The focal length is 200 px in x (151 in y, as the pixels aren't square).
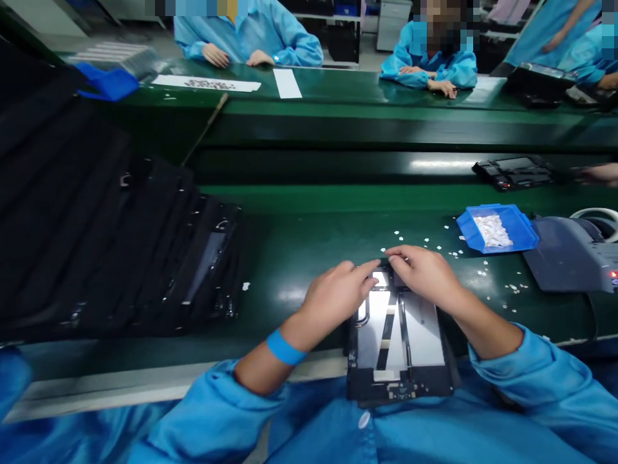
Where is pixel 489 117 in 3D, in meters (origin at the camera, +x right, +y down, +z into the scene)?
(0.857, -0.741, 0.786)

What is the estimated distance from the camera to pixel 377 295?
0.337 meters

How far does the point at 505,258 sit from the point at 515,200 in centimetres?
25.3

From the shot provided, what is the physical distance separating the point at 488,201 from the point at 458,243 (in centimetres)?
21.4

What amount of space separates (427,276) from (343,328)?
186mm

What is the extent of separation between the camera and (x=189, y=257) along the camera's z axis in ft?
1.098

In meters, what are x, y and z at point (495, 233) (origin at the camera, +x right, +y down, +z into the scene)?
(0.426, 0.006, 0.375)

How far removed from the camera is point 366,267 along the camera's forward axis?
327mm

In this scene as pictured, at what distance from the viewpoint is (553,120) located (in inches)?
26.35

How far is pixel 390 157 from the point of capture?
0.591 meters

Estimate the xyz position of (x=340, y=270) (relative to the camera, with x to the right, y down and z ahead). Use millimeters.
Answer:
(51, 81, 325)

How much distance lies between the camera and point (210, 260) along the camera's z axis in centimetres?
34.7

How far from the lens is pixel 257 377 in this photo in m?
0.260

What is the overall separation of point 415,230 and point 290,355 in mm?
367

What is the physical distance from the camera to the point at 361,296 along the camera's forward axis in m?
0.300

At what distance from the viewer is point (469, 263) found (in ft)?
1.194
